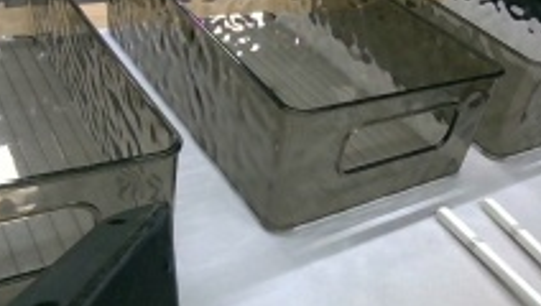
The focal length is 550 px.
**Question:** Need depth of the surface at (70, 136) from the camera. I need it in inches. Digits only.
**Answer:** 13

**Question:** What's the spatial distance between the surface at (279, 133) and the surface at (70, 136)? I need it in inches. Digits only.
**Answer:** 6

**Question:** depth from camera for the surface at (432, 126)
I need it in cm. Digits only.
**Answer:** 32

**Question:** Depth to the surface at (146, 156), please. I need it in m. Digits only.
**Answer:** 0.21

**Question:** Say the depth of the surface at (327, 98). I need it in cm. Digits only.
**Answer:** 41

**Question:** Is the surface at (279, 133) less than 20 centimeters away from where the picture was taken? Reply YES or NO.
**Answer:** NO.

